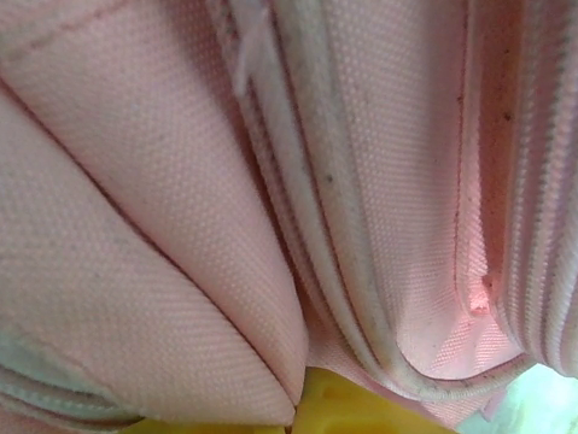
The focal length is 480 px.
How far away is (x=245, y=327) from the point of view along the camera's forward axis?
7.0cm

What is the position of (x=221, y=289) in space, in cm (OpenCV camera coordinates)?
(-1.0, 1.0, 6.7)

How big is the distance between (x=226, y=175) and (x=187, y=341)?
0.023 meters

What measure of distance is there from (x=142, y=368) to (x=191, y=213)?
2.1cm

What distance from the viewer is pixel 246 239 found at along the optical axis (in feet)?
0.221

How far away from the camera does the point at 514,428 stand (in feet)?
1.195

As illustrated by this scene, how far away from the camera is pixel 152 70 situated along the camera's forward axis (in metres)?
0.055

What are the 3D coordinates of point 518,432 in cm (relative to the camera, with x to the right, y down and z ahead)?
(18.2, 17.1, 37.3)

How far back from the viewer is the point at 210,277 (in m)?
0.066

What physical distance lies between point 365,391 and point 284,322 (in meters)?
0.020

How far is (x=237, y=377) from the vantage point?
6.7 centimetres

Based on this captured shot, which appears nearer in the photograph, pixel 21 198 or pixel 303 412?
pixel 21 198

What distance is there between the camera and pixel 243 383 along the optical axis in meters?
0.068

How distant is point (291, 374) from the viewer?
76 millimetres
